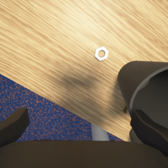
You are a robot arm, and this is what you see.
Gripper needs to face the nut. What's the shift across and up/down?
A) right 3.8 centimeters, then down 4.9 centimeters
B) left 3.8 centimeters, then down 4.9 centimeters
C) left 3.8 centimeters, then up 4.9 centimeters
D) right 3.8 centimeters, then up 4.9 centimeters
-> D
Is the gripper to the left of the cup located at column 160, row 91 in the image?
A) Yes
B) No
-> A
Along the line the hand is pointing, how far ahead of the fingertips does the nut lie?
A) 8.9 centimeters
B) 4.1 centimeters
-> A
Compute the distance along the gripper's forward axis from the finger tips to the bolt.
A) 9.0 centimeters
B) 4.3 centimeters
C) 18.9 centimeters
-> A
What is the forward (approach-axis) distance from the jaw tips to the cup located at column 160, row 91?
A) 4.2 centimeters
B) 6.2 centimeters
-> B
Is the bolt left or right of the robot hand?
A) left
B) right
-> B
